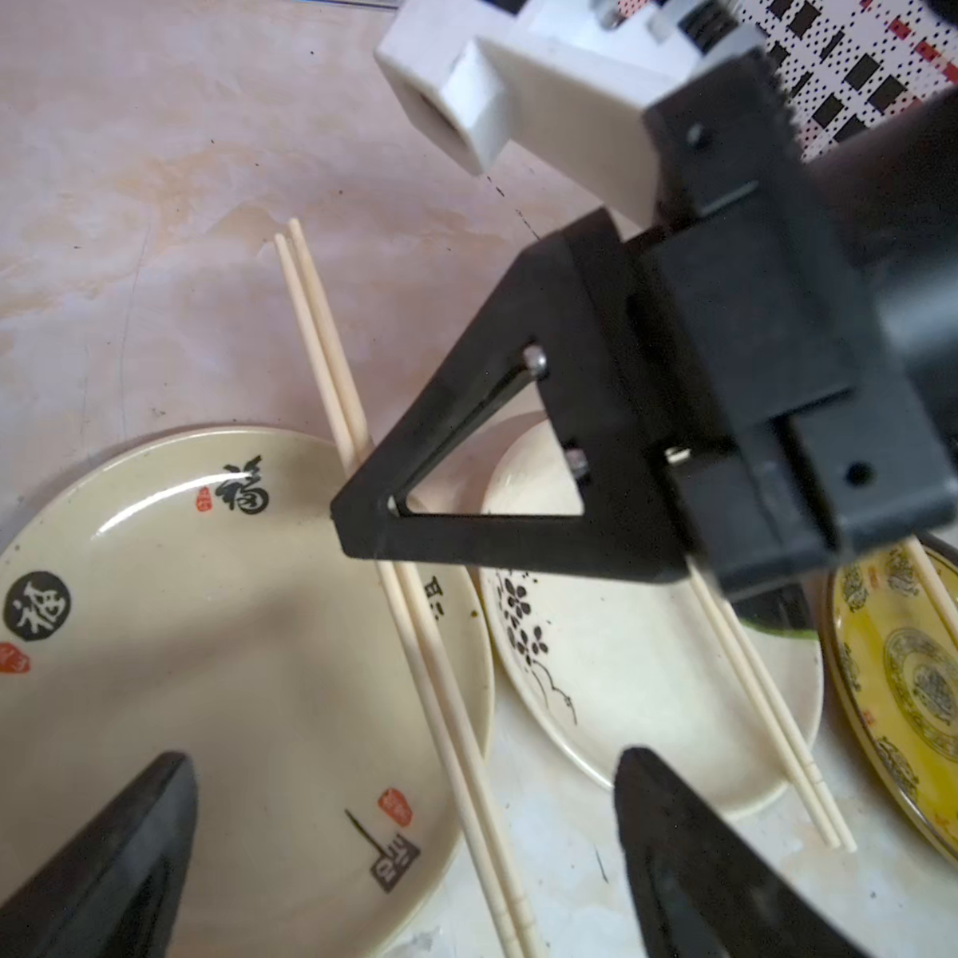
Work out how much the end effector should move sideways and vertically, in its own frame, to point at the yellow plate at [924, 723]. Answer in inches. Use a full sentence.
To line the gripper up with the yellow plate at [924, 723] in its own frame, it should move 9.0 in right and 4.3 in down.
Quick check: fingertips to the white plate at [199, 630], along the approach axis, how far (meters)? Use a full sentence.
The remaining forward travel before the fingers are even with the white plate at [199, 630] is 0.067 m.
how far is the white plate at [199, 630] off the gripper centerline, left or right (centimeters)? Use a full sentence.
The lateral move that lines the hand up with the white plate at [199, 630] is 6.3 cm left.
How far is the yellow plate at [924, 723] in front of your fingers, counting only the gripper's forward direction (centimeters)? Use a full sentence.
The fingertips would draw even with the yellow plate at [924, 723] after a forward move of 10.1 cm.
